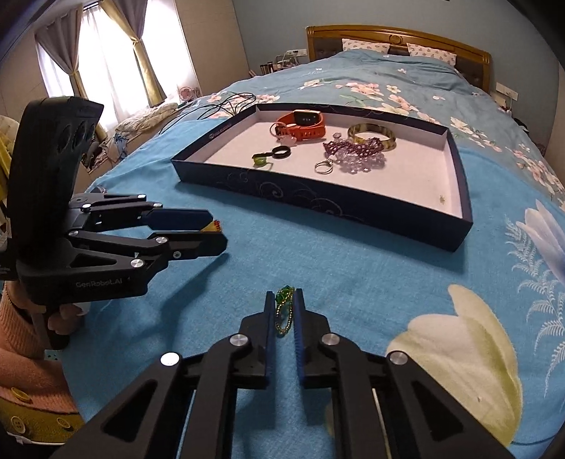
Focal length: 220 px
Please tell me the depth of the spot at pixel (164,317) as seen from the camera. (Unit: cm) Roughly 13.1 centimeters.
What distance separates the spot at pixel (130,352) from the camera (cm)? About 11.2 centimeters.
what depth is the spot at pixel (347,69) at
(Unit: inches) It's about 36.2 inches away.
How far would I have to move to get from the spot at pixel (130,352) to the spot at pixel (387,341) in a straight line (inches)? Somewhere around 6.7 inches.
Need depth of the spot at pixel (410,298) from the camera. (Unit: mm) 114 millimeters from the camera.
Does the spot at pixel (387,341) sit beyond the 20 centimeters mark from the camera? No
